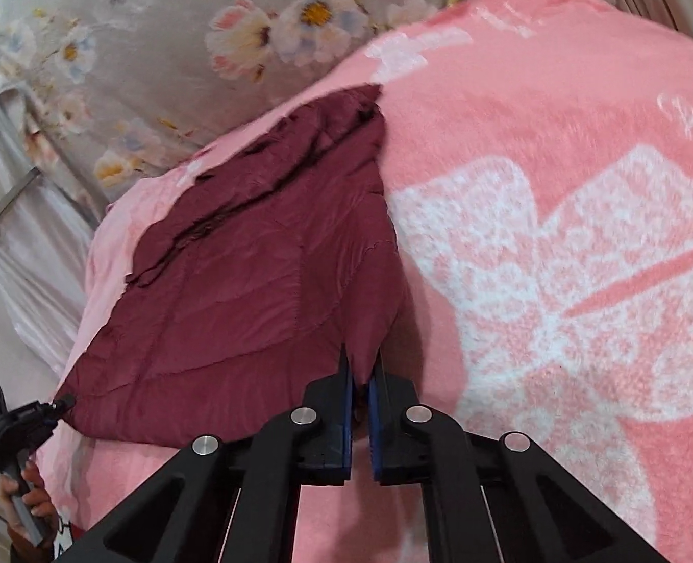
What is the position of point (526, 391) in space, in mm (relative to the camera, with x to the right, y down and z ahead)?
(76, 47, 113)

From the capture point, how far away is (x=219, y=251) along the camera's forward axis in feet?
1.04

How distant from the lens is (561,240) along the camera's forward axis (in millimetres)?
142

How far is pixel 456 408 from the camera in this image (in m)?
0.13

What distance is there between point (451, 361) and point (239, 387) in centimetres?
12.2

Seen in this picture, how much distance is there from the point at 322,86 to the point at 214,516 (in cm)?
71.2

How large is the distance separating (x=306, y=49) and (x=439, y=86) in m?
0.44

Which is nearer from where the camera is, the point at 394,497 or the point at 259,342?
the point at 394,497

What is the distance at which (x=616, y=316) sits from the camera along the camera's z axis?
0.10 metres

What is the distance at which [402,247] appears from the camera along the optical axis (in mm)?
204

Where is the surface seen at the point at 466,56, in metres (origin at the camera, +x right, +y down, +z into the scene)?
(0.177, -0.337, 0.360)

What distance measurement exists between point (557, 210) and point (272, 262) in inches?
8.25

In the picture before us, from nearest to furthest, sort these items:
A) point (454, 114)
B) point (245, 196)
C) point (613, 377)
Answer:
point (613, 377) < point (454, 114) < point (245, 196)

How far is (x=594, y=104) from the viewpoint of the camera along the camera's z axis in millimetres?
178

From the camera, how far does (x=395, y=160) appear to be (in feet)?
0.90

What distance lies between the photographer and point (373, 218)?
0.20 metres

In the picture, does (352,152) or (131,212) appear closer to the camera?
(352,152)

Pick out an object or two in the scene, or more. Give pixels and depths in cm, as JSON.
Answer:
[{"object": "grey floral sheet", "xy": [179, 34], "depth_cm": 46.9}, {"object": "pink blanket", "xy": [587, 239], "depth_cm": 13.2}]
